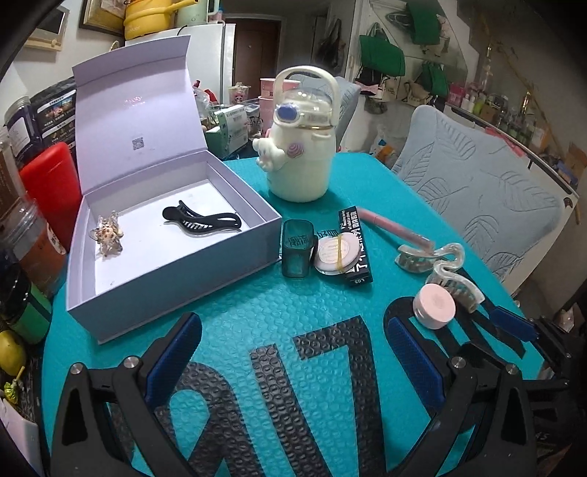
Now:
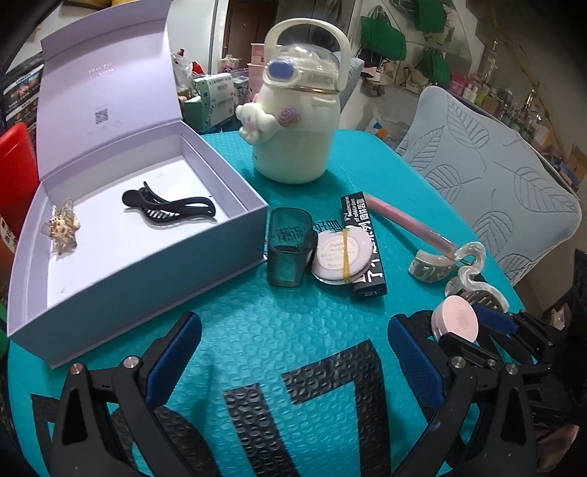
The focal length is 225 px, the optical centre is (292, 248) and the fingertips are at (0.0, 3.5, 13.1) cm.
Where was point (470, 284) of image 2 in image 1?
[443, 273]
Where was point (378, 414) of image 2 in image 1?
[367, 372]
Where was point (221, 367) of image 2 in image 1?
[248, 333]
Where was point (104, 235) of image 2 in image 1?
[147, 241]
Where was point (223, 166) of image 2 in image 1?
[245, 188]
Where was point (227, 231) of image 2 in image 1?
[249, 237]
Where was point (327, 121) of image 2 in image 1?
[324, 151]
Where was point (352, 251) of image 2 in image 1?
[344, 250]
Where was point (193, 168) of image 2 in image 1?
[217, 189]
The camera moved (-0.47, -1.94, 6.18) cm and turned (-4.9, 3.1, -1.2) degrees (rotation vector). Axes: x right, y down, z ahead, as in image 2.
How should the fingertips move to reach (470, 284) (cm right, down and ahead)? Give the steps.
Same point in image 1: (443, 273)
Lens distortion: too large to triangulate
Depth by eye ≈ 15.6 cm
Right of the camera ≈ 16.3 cm
Down from the camera ≈ 3.3 cm
Offset = (right, down, depth) − fingertips = (16.3, 3.3, 15.6) − (0.0, 3.5, 13.1) = (16.3, -0.2, 2.5) cm
Would closing now pinch that exact spot? no
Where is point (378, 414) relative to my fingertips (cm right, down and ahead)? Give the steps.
Same point in image 1: (367, 372)
Lens distortion: too large to triangulate
Depth by eye ≈ 11.3 cm
Right of the camera ≈ 5.8 cm
Down from the camera ≈ 11.2 cm
Offset = (right, down, depth) − fingertips = (5.8, 11.2, 11.3) − (0.0, 3.5, 13.1) = (5.8, 7.7, -1.8) cm
Would closing now pinch that exact spot? no
